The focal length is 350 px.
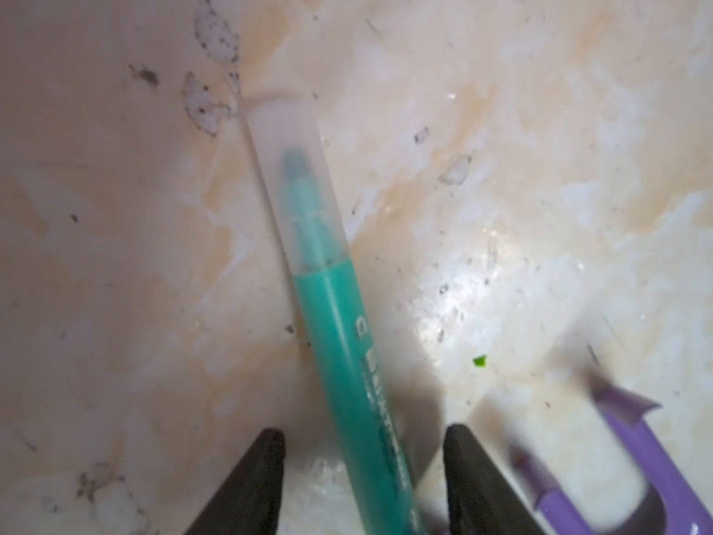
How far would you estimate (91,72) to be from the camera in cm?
8.1

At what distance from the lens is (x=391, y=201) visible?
0.09m

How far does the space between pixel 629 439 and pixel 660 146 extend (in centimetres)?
8.0

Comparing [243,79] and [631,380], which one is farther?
[631,380]

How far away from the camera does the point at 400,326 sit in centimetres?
9.8

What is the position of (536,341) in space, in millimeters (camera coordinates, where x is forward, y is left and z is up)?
(103, -52, -20)

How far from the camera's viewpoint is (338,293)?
0.08 metres

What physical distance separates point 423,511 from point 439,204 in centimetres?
8.4

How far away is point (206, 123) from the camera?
85 mm

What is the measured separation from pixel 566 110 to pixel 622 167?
23 millimetres

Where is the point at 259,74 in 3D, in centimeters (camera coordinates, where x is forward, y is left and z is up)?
(8.4, 2.3, 4.4)

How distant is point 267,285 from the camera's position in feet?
0.31

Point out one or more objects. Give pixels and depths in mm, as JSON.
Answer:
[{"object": "teal pen", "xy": [344, 349], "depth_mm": 84}]

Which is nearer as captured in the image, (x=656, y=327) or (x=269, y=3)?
(x=269, y=3)

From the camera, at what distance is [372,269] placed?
0.10m

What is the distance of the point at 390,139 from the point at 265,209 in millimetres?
36

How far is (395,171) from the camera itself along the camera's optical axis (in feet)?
0.30

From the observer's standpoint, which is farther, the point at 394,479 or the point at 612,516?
the point at 612,516
